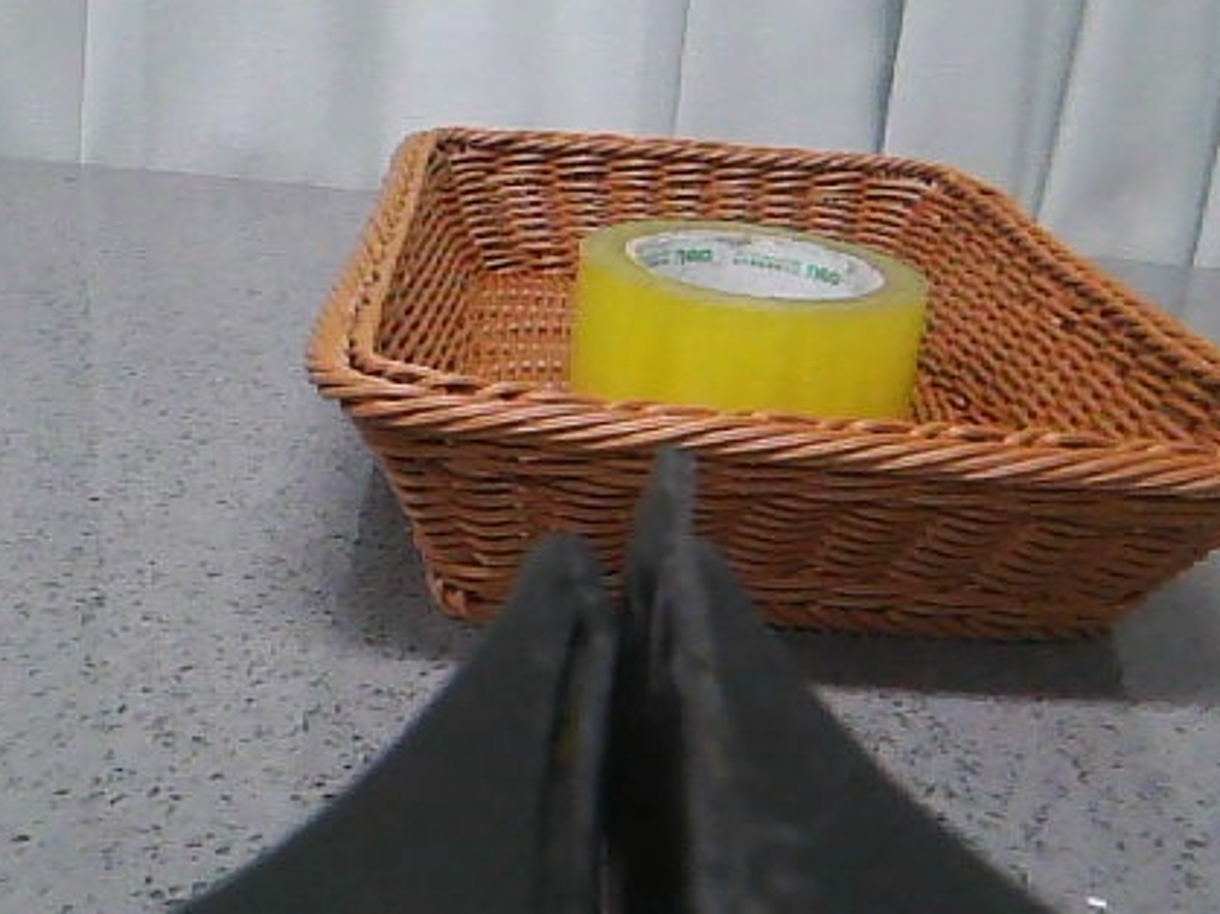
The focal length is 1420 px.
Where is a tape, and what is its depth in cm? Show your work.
Pixel: (729, 315)
Opposite edges: (578, 300), (920, 334)
Size in pixels = sqrt((920 - 578)^2 + (334 - 300)^2) = 344 px
True size ≈ 10.4 cm
Depth = focal length * true size / size in pixels = 1420 * 10.4 / 344 = 42.9 cm
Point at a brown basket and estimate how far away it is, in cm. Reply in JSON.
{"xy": [1084, 446], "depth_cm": 31.7}
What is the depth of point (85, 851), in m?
0.258
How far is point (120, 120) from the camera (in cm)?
77.2
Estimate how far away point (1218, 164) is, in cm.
81.3
